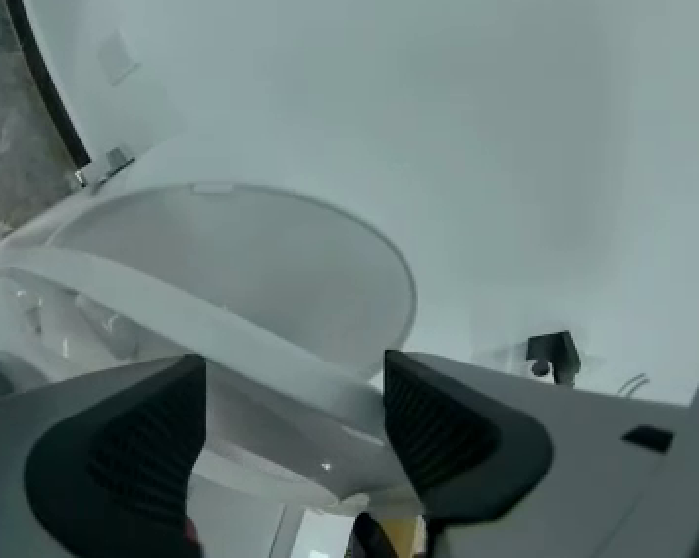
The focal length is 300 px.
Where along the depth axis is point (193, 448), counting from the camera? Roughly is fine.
0.09 m

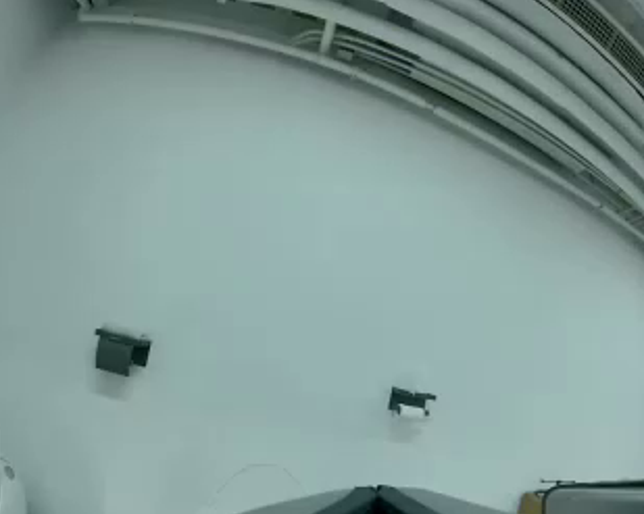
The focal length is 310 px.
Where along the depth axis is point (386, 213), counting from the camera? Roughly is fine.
1.40 m

